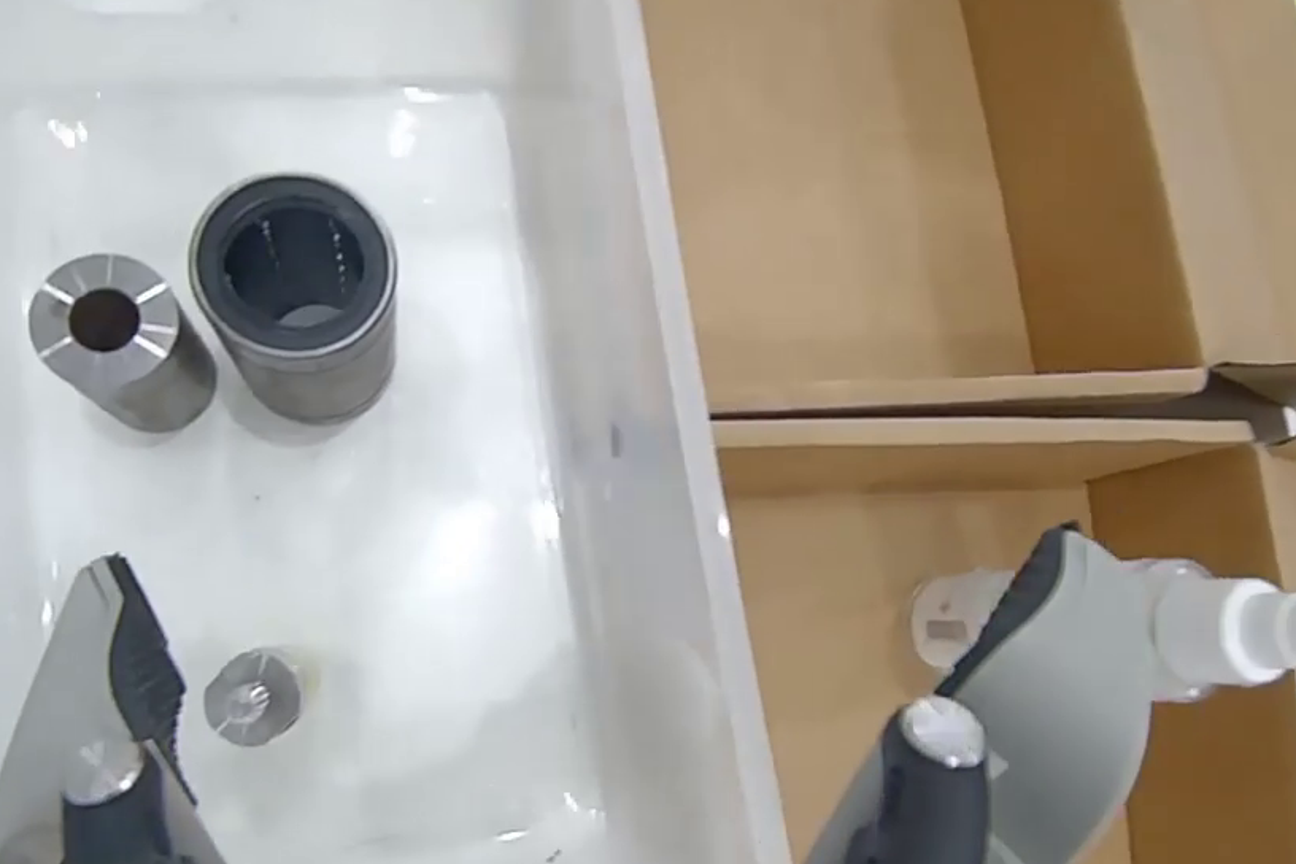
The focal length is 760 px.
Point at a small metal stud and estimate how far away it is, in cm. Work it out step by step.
Position in the image: (254, 694)
Opposite edges: (226, 667), (282, 733)
Size in the image = √((282 - 226)² + (733 - 667)²) = 87 px
True size ≈ 2.4 cm
Depth = focal length × true size / size in the image = 760 × 2.4 / 87 = 21.0 cm
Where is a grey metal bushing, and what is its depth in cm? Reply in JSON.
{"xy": [111, 339], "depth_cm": 20.7}
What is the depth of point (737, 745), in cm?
16.9
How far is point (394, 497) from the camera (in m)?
0.261
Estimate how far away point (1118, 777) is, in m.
0.082
